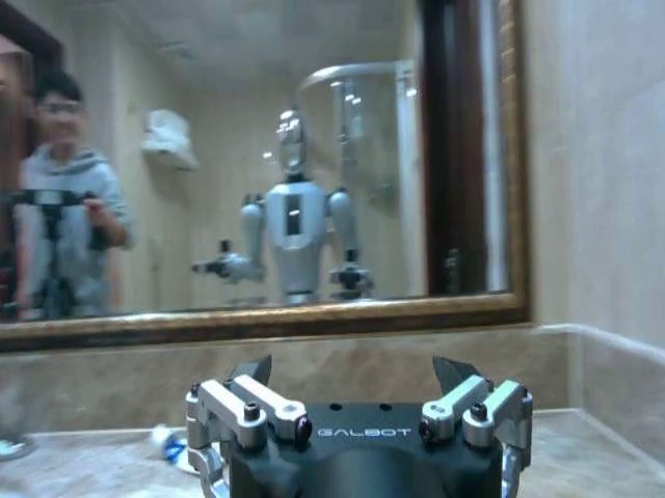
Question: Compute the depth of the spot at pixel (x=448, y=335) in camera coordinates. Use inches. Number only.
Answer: 25.8

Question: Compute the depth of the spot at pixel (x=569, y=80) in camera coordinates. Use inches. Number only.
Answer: 24.8

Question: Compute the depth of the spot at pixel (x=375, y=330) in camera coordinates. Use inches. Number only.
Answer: 26.1

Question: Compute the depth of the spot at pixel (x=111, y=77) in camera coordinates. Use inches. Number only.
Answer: 79.7

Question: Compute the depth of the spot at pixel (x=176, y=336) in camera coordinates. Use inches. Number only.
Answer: 26.6

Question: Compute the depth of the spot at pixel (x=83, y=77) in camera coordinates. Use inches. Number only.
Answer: 79.7

